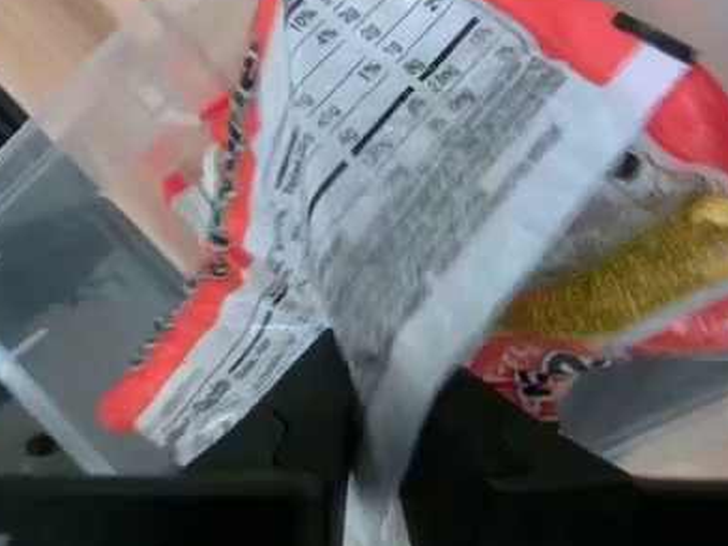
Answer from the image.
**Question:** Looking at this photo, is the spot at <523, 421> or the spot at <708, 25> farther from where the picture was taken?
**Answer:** The spot at <708, 25>

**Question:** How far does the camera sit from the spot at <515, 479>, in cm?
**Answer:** 6.1 centimetres

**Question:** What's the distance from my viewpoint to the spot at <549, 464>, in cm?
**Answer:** 6.4 centimetres

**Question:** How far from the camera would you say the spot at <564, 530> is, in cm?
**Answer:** 5.0 centimetres

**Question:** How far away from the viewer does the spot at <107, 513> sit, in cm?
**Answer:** 3.3 centimetres

